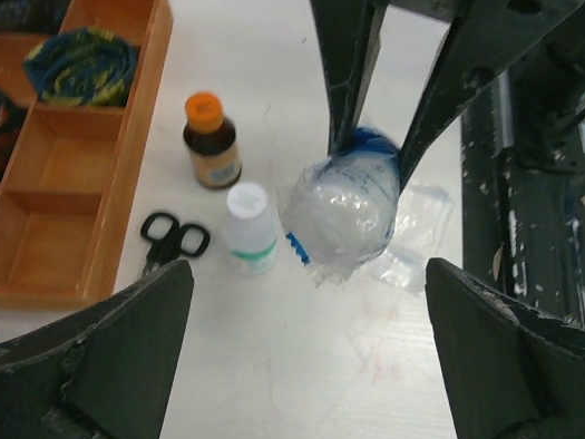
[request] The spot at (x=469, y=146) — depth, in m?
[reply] about 0.464m
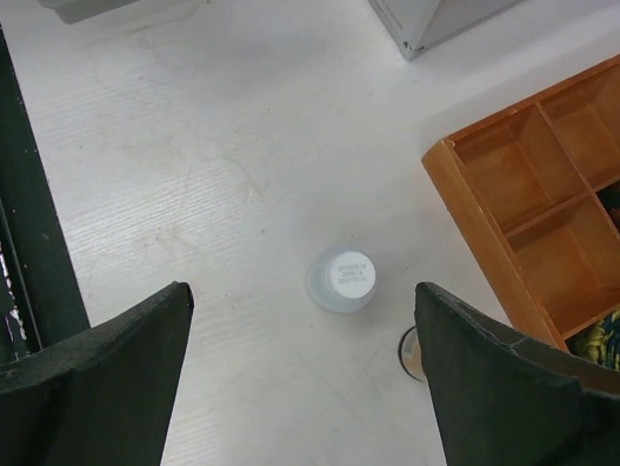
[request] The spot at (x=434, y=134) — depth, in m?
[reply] about 0.402m
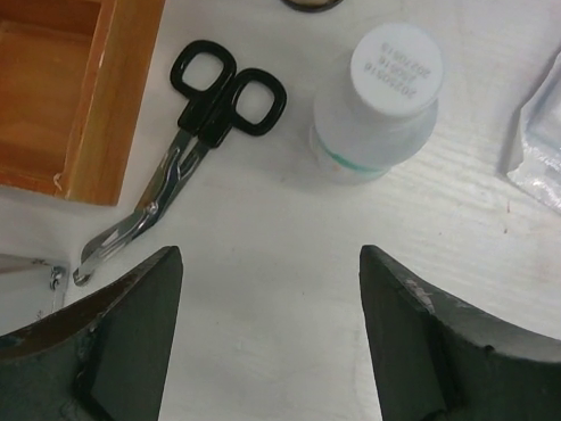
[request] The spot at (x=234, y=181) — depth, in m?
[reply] about 0.229m
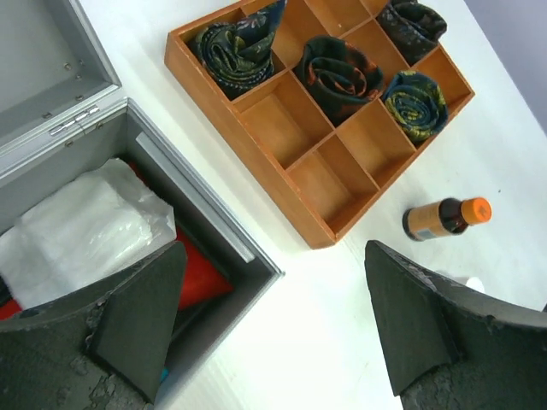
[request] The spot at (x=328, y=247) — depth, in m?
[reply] about 0.347m
